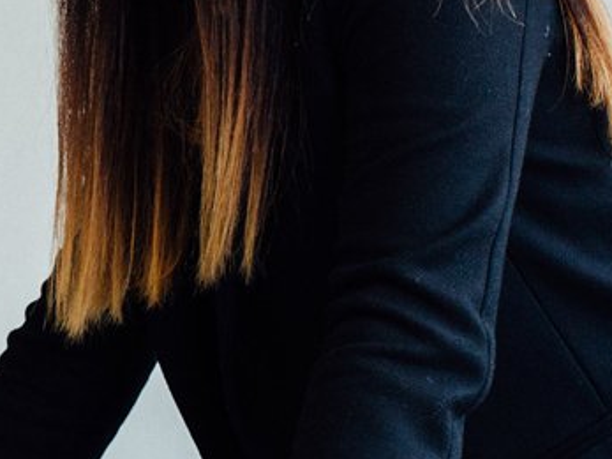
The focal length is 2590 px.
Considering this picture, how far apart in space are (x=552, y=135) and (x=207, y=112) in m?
0.14

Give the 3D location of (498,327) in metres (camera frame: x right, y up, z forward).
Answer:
(0.07, -0.04, 1.00)

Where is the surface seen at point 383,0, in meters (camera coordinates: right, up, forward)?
(0.03, 0.09, 0.99)

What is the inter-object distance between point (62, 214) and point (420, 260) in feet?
0.93

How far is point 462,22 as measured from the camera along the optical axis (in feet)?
3.19

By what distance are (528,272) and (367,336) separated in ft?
0.30

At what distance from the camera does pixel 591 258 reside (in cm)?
101

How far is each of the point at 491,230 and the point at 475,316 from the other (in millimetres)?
41

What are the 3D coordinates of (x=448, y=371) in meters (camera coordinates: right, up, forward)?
(0.05, -0.05, 0.94)

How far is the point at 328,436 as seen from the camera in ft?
3.04

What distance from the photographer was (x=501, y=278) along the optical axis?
98 cm

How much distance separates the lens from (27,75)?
4.02 meters

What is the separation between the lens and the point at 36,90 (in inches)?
158

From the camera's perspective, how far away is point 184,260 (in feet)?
3.66

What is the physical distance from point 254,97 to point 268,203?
0.14 ft

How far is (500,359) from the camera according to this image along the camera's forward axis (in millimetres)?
994

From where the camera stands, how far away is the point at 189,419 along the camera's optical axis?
1156mm
